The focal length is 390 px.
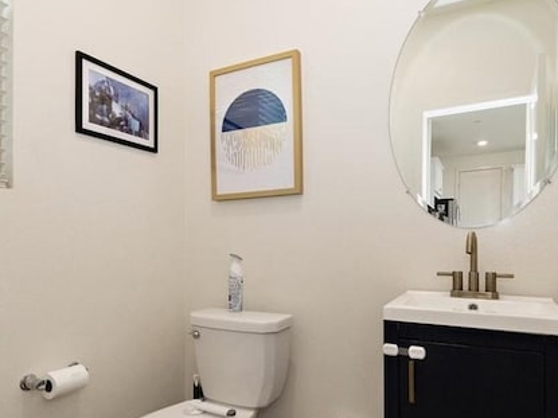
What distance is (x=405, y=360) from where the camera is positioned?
1.09 metres

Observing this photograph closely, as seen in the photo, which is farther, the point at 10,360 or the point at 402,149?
the point at 402,149

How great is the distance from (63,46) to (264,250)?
3.72 ft

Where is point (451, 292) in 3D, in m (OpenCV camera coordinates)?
(0.62, 0.30, 1.37)

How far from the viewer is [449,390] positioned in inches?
40.5

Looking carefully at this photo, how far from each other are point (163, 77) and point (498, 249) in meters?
1.69

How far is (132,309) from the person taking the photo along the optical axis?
172 centimetres

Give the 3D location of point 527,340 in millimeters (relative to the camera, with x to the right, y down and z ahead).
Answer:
(640, 340, 960)

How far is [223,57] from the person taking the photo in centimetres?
199

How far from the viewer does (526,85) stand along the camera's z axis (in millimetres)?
1408

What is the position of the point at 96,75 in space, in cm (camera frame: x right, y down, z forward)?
(-74, -54, 164)

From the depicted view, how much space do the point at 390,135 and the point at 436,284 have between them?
0.62 metres

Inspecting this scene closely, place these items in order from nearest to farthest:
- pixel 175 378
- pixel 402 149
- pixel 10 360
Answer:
pixel 10 360 < pixel 402 149 < pixel 175 378

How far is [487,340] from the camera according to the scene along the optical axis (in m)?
1.00

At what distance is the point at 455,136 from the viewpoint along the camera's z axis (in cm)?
151

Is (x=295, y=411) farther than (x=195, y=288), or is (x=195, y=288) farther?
(x=195, y=288)

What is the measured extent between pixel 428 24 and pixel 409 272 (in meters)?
0.97

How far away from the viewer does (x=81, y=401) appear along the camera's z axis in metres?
1.48

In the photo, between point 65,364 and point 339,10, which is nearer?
point 65,364

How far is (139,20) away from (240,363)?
1.60m

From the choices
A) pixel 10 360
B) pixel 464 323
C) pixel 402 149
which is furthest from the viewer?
pixel 402 149

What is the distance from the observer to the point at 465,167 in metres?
1.48

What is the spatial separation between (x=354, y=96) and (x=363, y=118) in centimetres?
11
